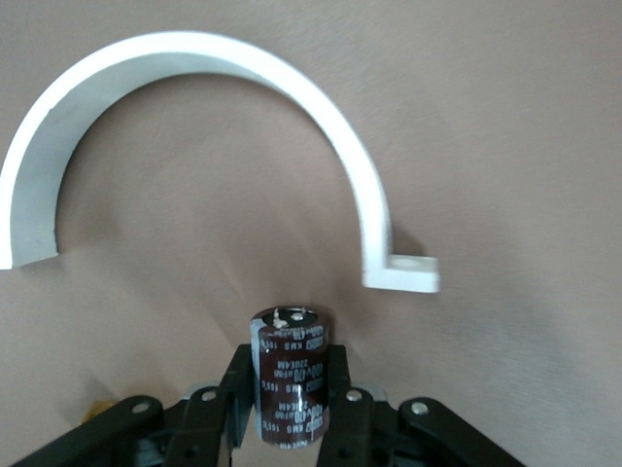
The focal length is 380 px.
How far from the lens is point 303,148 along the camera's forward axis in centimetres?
15.6

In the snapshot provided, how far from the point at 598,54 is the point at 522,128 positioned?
3.5cm

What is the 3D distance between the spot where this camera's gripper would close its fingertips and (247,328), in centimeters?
3.0

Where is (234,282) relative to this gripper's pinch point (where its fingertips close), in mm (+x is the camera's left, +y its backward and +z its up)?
(25, -5, 42)

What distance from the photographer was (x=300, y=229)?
0.161 m

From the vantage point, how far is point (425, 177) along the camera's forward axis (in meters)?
0.150

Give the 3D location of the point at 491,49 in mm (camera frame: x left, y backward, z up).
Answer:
(-66, -140, 71)

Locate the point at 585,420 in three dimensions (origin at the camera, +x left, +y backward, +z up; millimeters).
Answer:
(-113, -156, -76)

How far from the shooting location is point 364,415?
0.107 m

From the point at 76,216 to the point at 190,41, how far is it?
99 millimetres

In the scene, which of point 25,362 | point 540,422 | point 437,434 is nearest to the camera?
point 437,434

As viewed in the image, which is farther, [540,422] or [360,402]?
[540,422]

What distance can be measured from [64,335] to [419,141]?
0.192m

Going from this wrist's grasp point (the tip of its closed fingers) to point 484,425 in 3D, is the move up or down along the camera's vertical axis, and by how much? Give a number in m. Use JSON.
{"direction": "down", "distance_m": 0.019}

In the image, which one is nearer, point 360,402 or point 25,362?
point 360,402

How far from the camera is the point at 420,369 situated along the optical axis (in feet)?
0.534

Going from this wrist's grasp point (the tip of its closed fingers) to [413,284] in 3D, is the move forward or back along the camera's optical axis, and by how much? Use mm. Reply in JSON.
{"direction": "back", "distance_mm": 29}

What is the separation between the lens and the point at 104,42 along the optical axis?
16.2 cm

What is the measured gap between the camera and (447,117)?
146mm

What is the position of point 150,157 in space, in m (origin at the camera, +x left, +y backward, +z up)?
(0.073, -0.166, 0.036)

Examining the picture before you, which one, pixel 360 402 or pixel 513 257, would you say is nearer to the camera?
pixel 360 402

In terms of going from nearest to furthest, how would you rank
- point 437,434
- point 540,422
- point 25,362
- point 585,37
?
point 437,434 → point 585,37 → point 540,422 → point 25,362

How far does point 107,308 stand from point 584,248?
0.692 feet

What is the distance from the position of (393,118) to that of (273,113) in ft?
0.159

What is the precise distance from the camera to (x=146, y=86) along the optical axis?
0.528ft

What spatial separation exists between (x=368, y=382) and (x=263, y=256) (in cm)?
7.2

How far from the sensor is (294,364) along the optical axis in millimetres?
135
